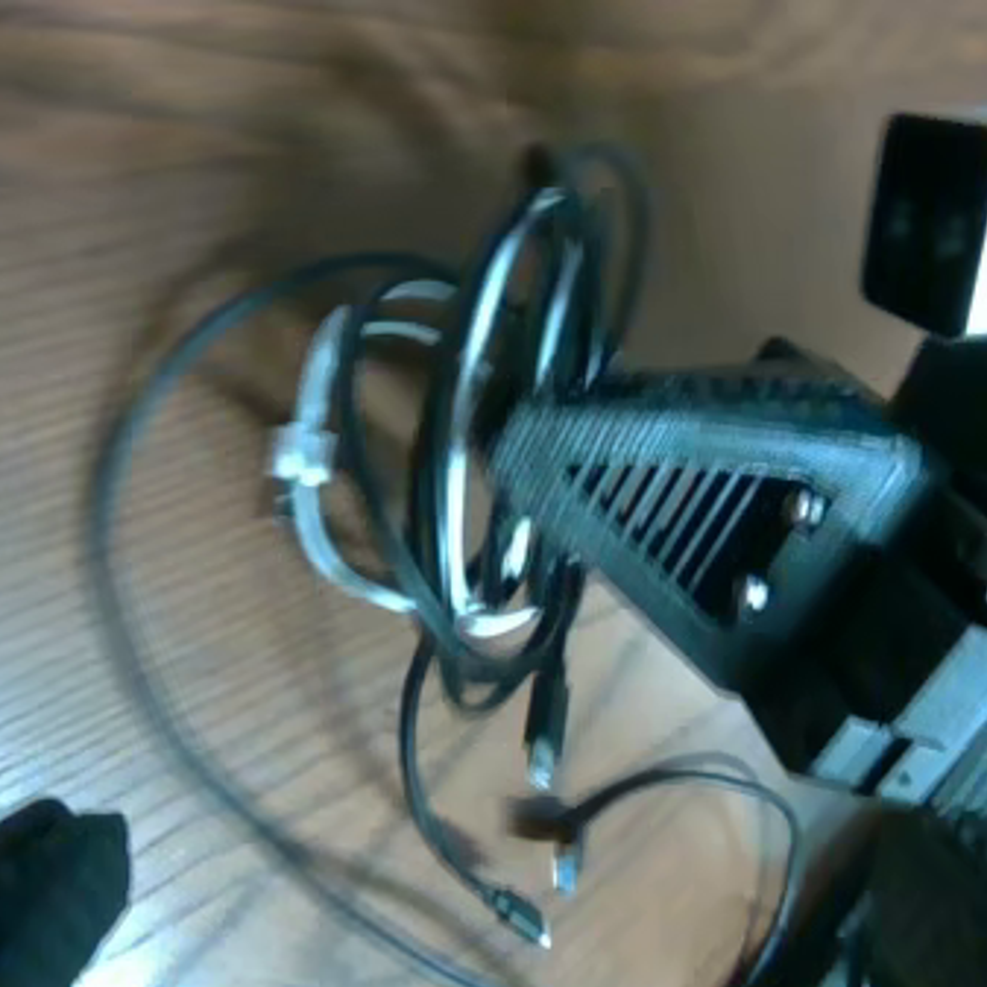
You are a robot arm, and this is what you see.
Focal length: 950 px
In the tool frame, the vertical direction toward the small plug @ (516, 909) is down.
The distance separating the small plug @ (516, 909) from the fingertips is 9.8 in.
